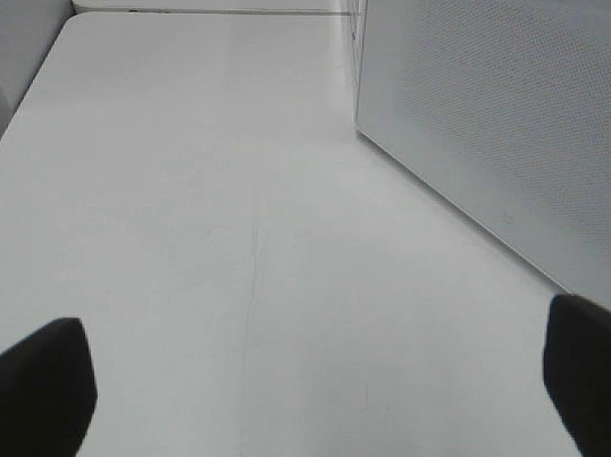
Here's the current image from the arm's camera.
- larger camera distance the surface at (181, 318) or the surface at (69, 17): surface at (69, 17)
